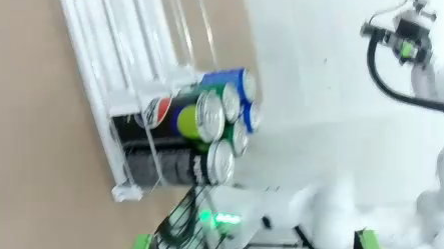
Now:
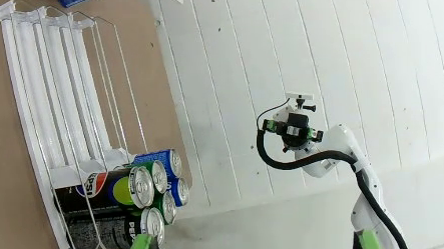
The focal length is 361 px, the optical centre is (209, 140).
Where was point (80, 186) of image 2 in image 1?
[140, 114]
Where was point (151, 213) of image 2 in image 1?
[220, 147]
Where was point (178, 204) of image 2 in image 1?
[250, 131]
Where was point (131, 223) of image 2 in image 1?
[197, 158]
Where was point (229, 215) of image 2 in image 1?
[295, 128]
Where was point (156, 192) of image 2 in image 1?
[227, 121]
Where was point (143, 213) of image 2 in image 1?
[211, 148]
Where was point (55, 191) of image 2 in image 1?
[111, 119]
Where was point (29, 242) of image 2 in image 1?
[81, 177]
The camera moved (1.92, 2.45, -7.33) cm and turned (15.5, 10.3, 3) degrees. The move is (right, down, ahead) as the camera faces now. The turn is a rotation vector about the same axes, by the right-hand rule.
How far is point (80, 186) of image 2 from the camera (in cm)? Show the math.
Match in image 1: (140, 114)
Lens distortion: too large to triangulate
Estimated depth ≈ 47.9 cm
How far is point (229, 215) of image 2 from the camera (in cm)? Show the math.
Match in image 1: (295, 128)
Lens distortion: small
Without the rotation = (295, 128) rotated by (-15.5, -10.3, -3) degrees = (231, 224)
Shift in y = 224 − 215 = 9 px, too small to triangulate
Estimated depth ≈ 209.6 cm
